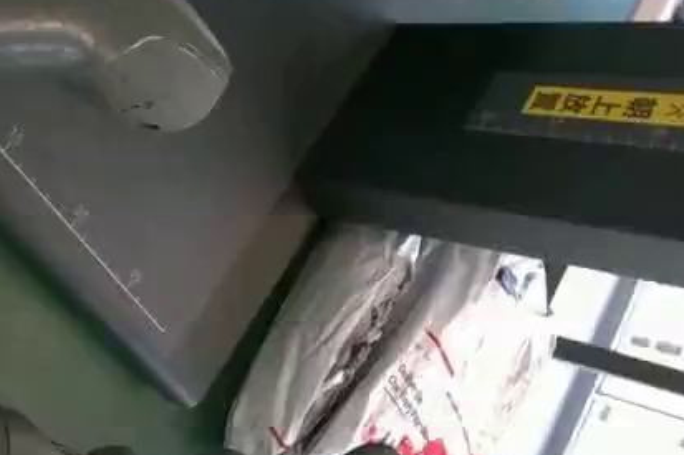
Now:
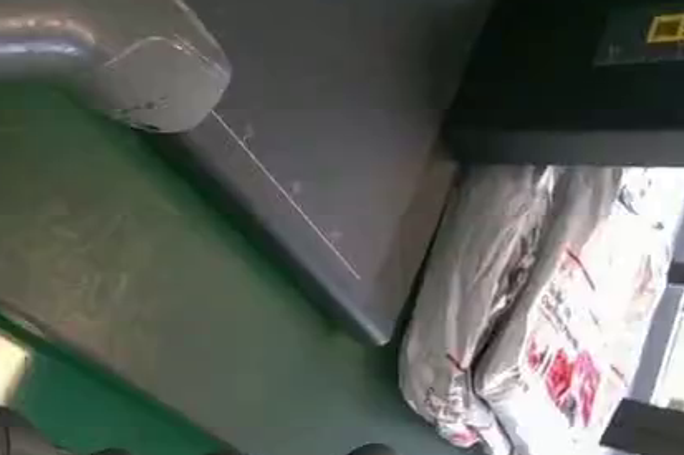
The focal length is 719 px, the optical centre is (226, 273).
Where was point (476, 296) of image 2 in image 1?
[312, 366]
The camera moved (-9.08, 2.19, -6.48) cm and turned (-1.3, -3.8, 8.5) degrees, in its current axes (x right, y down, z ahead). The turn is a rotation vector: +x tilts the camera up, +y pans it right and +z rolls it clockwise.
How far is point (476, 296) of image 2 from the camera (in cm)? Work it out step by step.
Match in image 1: (312, 366)
Lens distortion: small
Corrected for the turn = (312, 366) rotated by (1.3, 3.8, -8.5) degrees = (372, 333)
Disparity in x = 372 − 476 = -104 px
Pixels from centre = 372 − 226 = 146 px
Depth = (focal length × move right − pixels from centre × move ahead) / disparity = (719 × (-9.08) − 146 × (-6.48)) / (-104) = (-6528.52 − (-946.08)) / (-104) = -5582.44 / (-104) = 53.7 cm
